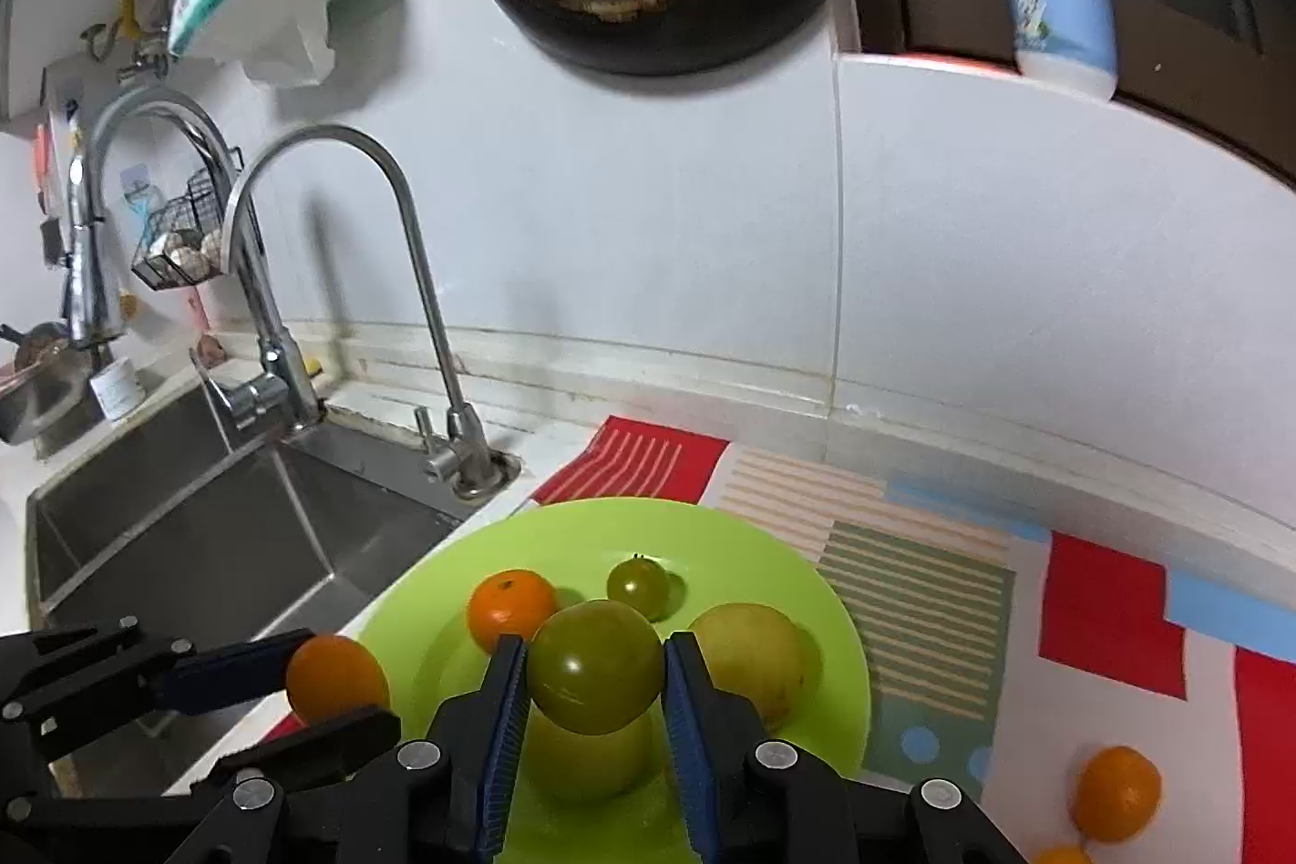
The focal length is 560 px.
| gripper opening for the green fruit at pixel column 594, row 662 | 1 inch. |
| more remote of the green fruit at pixel column 594, row 662 and the dark round pan | The dark round pan. |
